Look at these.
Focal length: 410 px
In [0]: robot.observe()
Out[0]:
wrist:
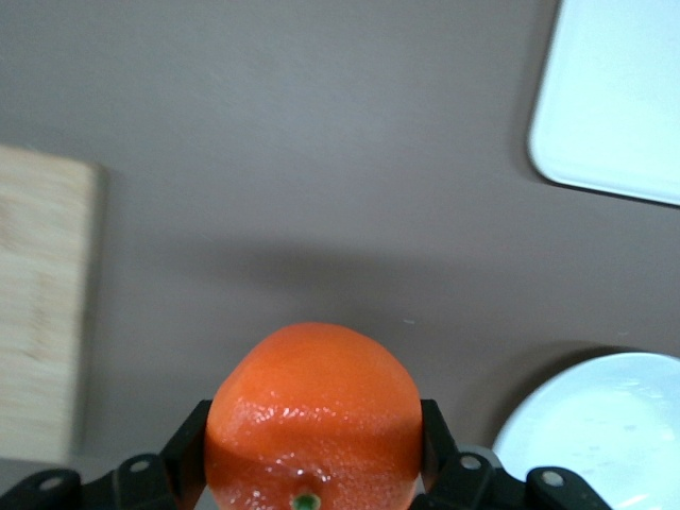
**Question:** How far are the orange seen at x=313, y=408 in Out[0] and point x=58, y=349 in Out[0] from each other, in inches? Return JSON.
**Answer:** {"estimate_in": 11.1}

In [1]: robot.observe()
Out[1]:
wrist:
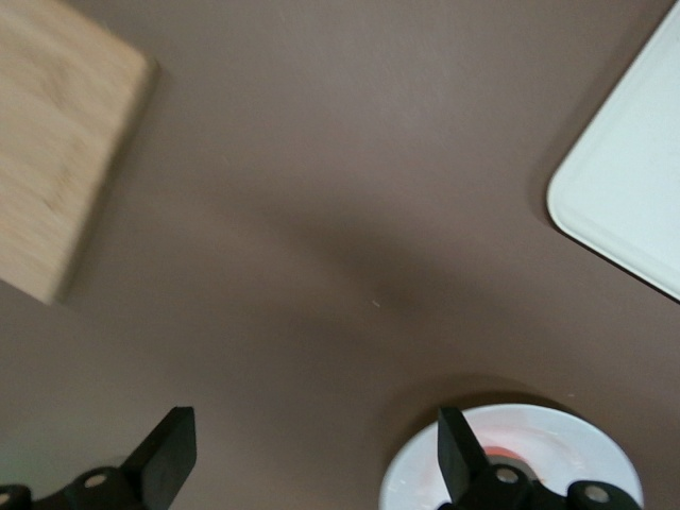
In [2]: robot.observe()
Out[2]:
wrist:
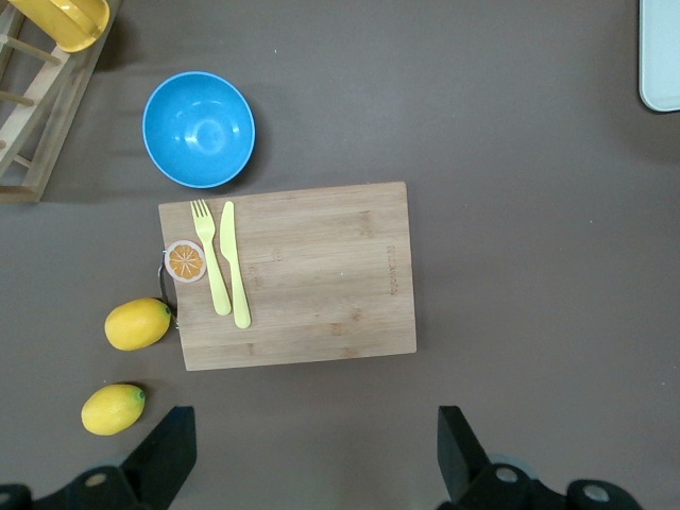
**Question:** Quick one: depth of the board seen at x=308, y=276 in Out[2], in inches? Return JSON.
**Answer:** {"estimate_in": 22.1}

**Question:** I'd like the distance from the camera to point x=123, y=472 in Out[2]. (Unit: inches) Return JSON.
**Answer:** {"estimate_in": 4.4}

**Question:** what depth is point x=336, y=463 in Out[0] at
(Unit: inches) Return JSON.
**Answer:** {"estimate_in": 4.7}

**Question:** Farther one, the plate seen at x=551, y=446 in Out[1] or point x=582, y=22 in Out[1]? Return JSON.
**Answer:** {"estimate": "plate seen at x=551, y=446 in Out[1]"}

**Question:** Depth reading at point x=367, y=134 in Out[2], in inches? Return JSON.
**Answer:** {"estimate_in": 21.4}

